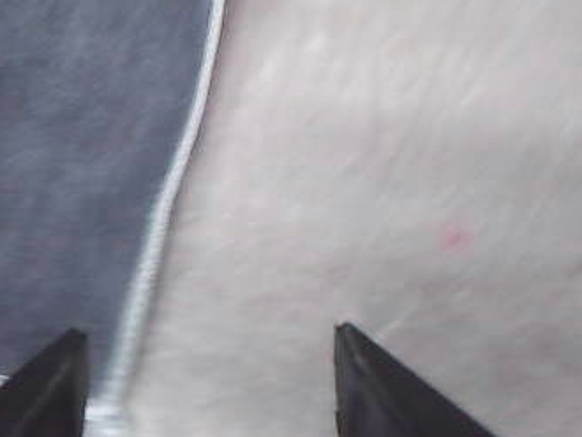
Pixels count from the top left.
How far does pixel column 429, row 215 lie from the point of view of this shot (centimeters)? Estimated at 28.4 cm.
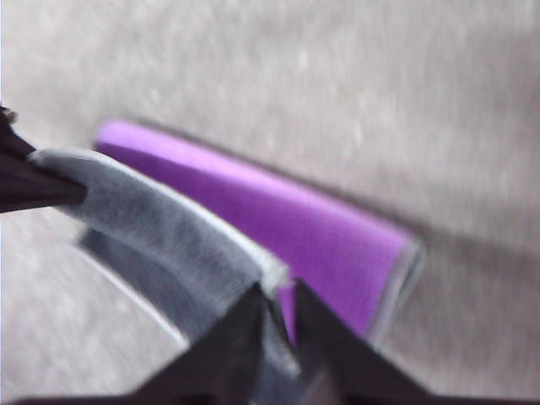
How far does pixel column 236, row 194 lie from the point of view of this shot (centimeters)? Estimated at 21.3 cm.
